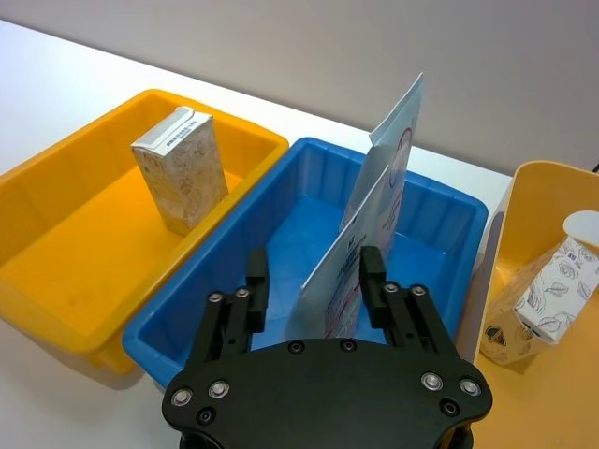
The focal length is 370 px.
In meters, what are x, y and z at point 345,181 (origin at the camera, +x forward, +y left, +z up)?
(0.362, -0.044, 0.040)

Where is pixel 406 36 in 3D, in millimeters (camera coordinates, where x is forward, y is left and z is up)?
(388, -112, 198)

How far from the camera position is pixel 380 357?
4.56 inches

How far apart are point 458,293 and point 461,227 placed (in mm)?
89

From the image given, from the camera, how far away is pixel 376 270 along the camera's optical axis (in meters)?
0.16

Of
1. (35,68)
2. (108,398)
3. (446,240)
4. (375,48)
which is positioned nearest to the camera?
(108,398)

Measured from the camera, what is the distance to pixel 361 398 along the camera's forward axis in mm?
104

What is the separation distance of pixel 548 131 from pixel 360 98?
0.703 feet

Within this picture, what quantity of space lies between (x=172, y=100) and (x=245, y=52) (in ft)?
0.50

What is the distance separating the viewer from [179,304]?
0.25 metres

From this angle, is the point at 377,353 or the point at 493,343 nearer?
the point at 377,353

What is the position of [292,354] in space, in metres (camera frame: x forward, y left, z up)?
(0.118, 0.003, -0.043)

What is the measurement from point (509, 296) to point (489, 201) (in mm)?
163

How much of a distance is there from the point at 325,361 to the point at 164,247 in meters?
0.27

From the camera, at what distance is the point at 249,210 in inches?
11.52

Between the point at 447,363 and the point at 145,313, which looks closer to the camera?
the point at 447,363

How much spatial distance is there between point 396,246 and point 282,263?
4.41 inches

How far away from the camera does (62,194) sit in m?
0.35

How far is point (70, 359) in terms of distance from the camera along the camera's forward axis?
279mm

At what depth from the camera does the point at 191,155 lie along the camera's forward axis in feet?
0.99

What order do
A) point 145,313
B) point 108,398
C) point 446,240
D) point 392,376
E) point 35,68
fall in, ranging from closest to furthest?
point 392,376 < point 145,313 < point 108,398 < point 446,240 < point 35,68

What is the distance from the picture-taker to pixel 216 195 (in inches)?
14.08

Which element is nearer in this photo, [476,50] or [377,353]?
[377,353]
